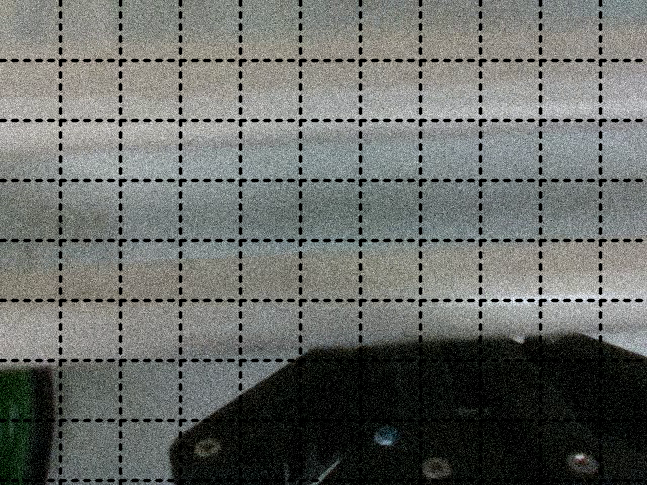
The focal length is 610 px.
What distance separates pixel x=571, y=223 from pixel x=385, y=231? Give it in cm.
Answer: It's about 7.2 centimeters.
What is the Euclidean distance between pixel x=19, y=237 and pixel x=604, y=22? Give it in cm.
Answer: Approximately 26.6 centimeters.
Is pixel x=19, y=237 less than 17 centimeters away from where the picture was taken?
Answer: nope
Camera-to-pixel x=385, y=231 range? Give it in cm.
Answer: Depth: 23.6 centimeters.
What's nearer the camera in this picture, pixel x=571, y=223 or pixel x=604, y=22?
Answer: That's pixel x=571, y=223.
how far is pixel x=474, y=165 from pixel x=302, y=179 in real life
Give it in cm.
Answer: approx 7.0 centimeters
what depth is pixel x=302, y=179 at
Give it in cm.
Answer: 24.4 centimeters from the camera.
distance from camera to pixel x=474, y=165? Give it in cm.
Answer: Roughly 24.8 centimeters.
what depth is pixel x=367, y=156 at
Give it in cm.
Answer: About 24.8 centimeters.
